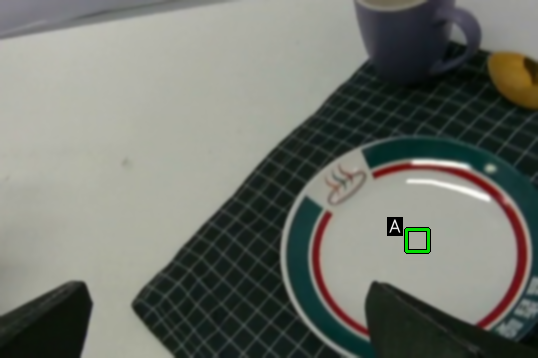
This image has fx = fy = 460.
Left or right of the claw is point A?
right

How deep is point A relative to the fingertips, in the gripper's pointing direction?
152 millimeters

